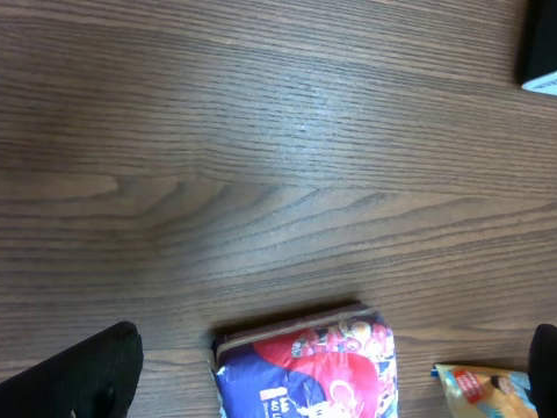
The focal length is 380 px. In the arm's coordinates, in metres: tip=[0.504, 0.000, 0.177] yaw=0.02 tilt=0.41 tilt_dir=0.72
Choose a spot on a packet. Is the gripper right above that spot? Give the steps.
Packet: at (303, 367)
Going straight down, the gripper lands at: (246, 208)
Gap right in the image ≈ 0.026 m
Gap up in the image ≈ -0.095 m
Image right, in the arm's axes = (cos(yaw), sin(yaw)) = (cos(0.02), sin(0.02)) = (1.000, 0.020)
Image up, in the arm's axes = (-sin(yaw), cos(yaw)) = (-0.020, 1.000)
Move = gap right * image right + gap up * image up = 0.026 * (1.000, 0.020) + (-0.095) * (-0.020, 1.000) = (0.028, -0.094) m
Goal = tip + move = (0.504, 0.000) + (0.028, -0.094) = (0.532, -0.094) m
Distance to move = sqrt(0.028^2 + (-0.094)^2) = 0.098 m
Lined up (within 0.02 m)? 0.098 >= 0.02, so no
